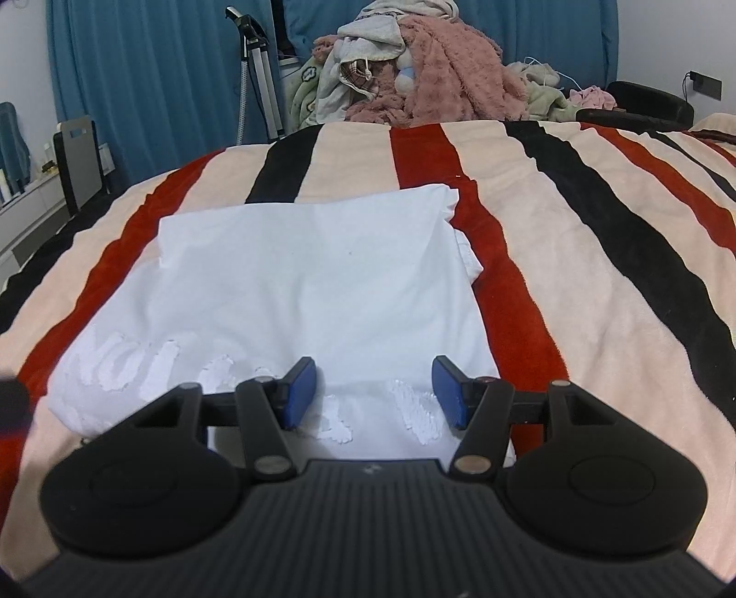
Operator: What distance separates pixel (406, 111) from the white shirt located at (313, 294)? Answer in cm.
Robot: 103.2 cm.
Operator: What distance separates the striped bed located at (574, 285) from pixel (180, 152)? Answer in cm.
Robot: 183.6 cm.
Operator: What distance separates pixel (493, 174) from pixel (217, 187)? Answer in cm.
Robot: 39.9 cm.
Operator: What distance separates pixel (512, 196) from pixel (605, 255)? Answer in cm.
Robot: 12.7 cm.
